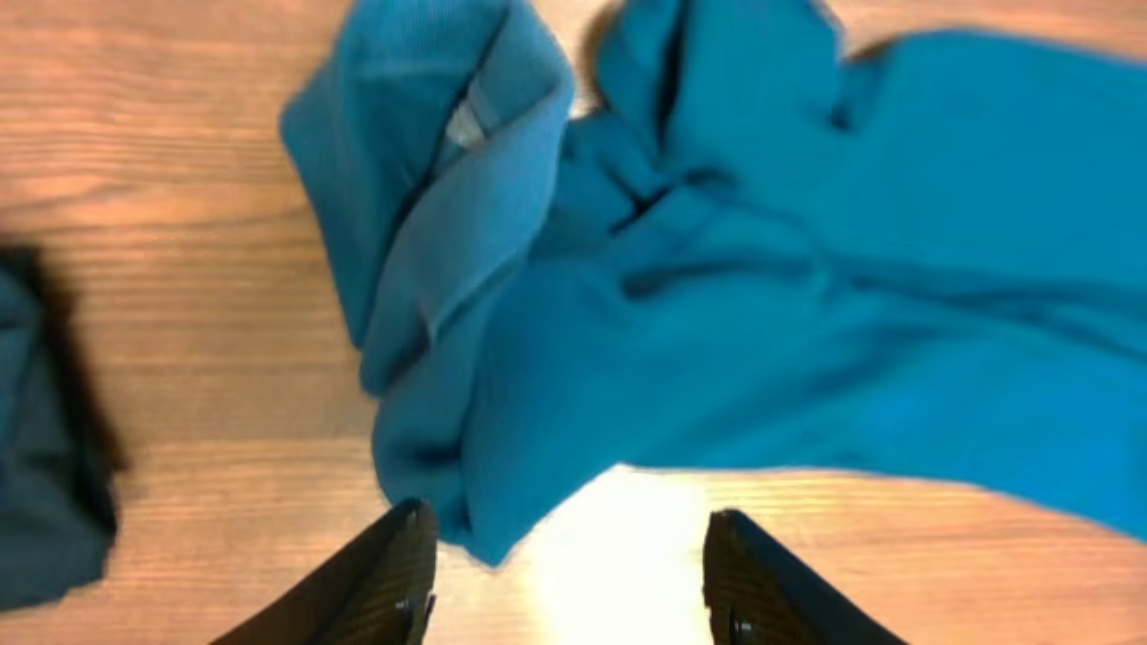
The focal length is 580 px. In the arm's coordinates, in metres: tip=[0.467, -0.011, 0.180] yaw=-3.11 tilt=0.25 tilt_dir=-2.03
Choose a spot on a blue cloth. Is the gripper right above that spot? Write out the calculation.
Blue cloth: at (791, 267)
Spot straight below the gripper: (528, 313)
Offset right in the picture ≈ 0.126 m
Offset up in the picture ≈ 0.017 m
Picture right, in the arm's axes = (cos(yaw), sin(yaw)) = (cos(-3.11), sin(-3.11)) = (-1.000, -0.032)
Picture up, in the arm's axes = (-sin(yaw), cos(yaw)) = (0.032, -1.000)
Move = offset right · picture right + offset up · picture up = 0.126 · (-1.000, -0.032) + 0.017 · (0.032, -1.000) = (-0.125, -0.021) m
Target = tip + move = (0.467, -0.011) + (-0.125, -0.021) = (0.342, -0.032) m
Length of the move = √((-0.125)² + (-0.021)²) = 0.127 m
Lined up (within 0.02 m)? 0.127 ≥ 0.02, so no
